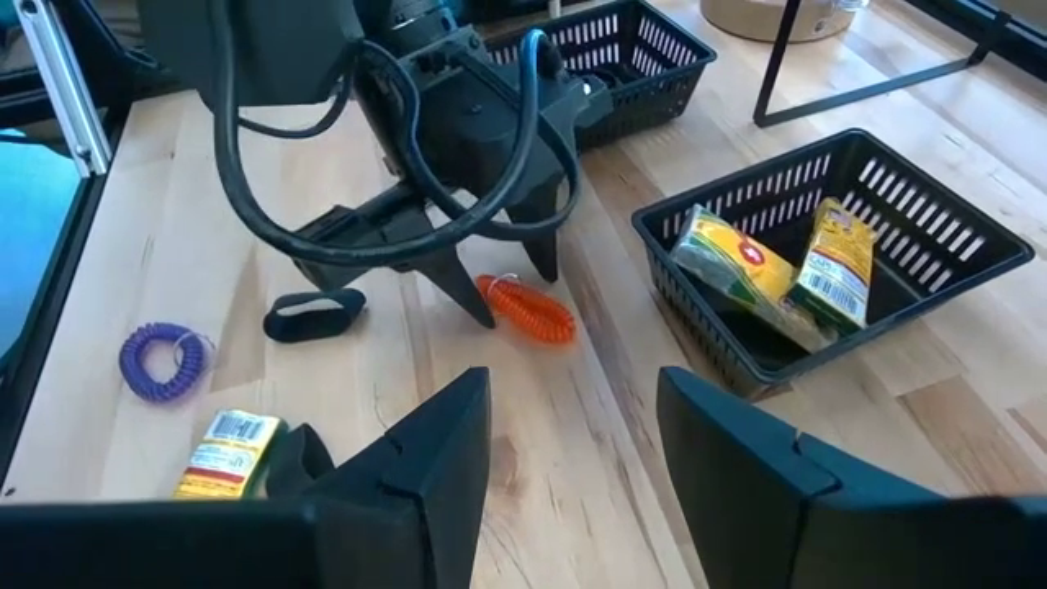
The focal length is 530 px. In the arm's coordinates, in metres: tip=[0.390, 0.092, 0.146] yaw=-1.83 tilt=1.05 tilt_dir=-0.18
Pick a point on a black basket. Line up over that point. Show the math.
Black basket: pixel (946, 247)
Going straight down, the gripper lands at: (610, 563)
Offset right in the image ≈ 0.190 m
Offset up in the image ≈ 0.140 m
Image right, in the arm's axes = (cos(yaw), sin(yaw)) = (cos(-1.83), sin(-1.83)) = (-0.256, -0.967)
Image up, in the arm's axes = (-sin(yaw), cos(yaw)) = (0.967, -0.256)
Move = offset right × image right + offset up × image up = 0.190 × (-0.256, -0.967) + 0.140 × (0.967, -0.256) = (0.087, -0.220) m
New position = tip + move = (0.390, 0.092) + (0.087, -0.220) = (0.477, -0.128) m
Length of the move = √(0.087² + (-0.220)²) = 0.237 m
Already lined up (within 0.02 m)? 0.237 ≥ 0.02, so no
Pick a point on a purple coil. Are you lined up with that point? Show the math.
Purple coil: pixel (154, 391)
Going straight down, the gripper lands at: (610, 563)
Offset right in the image ≈ -0.240 m
Offset up in the image ≈ 0.085 m
Image right, in the arm's axes = (cos(yaw), sin(yaw)) = (cos(-1.83), sin(-1.83)) = (-0.256, -0.967)
Image up, in the arm's axes = (-sin(yaw), cos(yaw)) = (0.967, -0.256)
Move = offset right × image right + offset up × image up = -0.240 × (-0.256, -0.967) + 0.085 × (0.967, -0.256) = (0.144, 0.210) m
New position = tip + move = (0.390, 0.092) + (0.144, 0.210) = (0.534, 0.302) m
Length of the move = √(0.144² + 0.210²) = 0.255 m
Lined up (within 0.02 m)? 0.255 ≥ 0.02, so no
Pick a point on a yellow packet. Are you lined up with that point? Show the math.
Yellow packet: pixel (223, 472)
Going straight down, the gripper lands at: (610, 563)
Offset right in the image ≈ -0.178 m
Offset up in the image ≈ 0.038 m
Image right, in the arm's axes = (cos(yaw), sin(yaw)) = (cos(-1.83), sin(-1.83)) = (-0.256, -0.967)
Image up, in the arm's axes = (-sin(yaw), cos(yaw)) = (0.967, -0.256)
Move = offset right × image right + offset up × image up = -0.178 × (-0.256, -0.967) + 0.038 × (0.967, -0.256) = (0.082, 0.162) m
New position = tip + move = (0.390, 0.092) + (0.082, 0.162) = (0.472, 0.254) m
Length of the move = √(0.082² + 0.162²) = 0.182 m
Lined up (within 0.02 m)? 0.182 ≥ 0.02, so no
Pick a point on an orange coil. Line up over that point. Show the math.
Orange coil: pixel (535, 313)
Going straight down, the gripper lands at: (610, 563)
Offset right in the image ≈ -0.031 m
Offset up in the image ≈ 0.127 m
Image right, in the arm's axes = (cos(yaw), sin(yaw)) = (cos(-1.83), sin(-1.83)) = (-0.256, -0.967)
Image up, in the arm's axes = (-sin(yaw), cos(yaw)) = (0.967, -0.256)
Move = offset right × image right + offset up × image up = -0.031 × (-0.256, -0.967) + 0.127 × (0.967, -0.256) = (0.131, -0.003) m
New position = tip + move = (0.390, 0.092) + (0.131, -0.003) = (0.521, 0.089) m
Length of the move = √(0.131² + (-0.003)²) = 0.131 m
Already lined up (within 0.02 m)? 0.131 ≥ 0.02, so no
